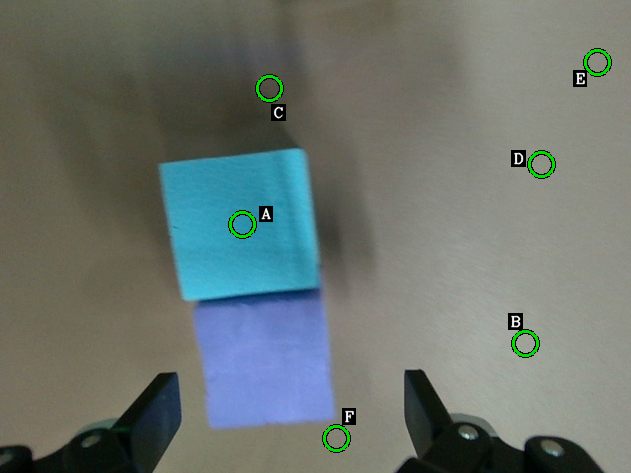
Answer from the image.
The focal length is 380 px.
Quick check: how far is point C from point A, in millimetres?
92 mm
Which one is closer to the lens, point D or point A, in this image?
point A
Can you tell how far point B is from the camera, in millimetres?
224 mm
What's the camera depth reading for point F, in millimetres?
244 mm
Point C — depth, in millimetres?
212 mm
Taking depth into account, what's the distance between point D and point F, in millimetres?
205 mm
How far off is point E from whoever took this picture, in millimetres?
196 mm
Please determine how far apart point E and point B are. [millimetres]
158 mm
